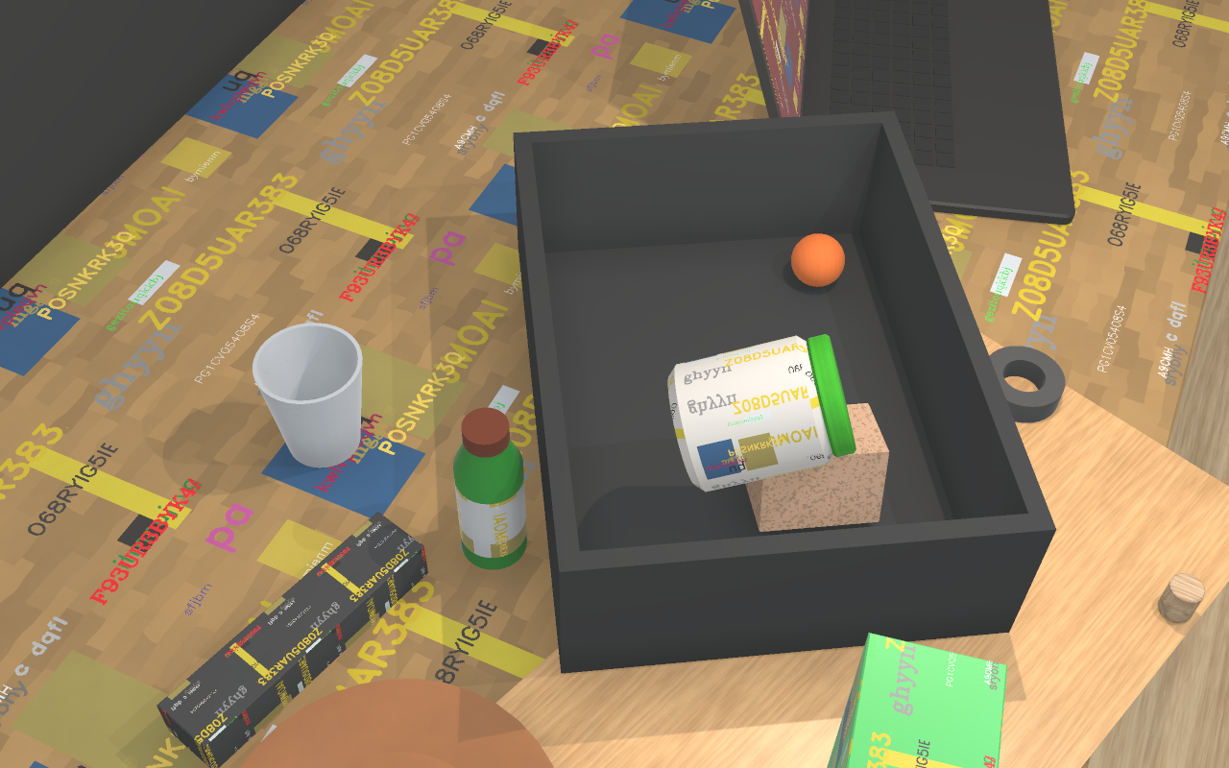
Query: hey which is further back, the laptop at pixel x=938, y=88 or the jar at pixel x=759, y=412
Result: The laptop.
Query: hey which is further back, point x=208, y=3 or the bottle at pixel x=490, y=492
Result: Point x=208, y=3.
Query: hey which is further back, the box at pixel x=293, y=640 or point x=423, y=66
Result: Point x=423, y=66.
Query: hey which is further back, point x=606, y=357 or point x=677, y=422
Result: Point x=606, y=357.
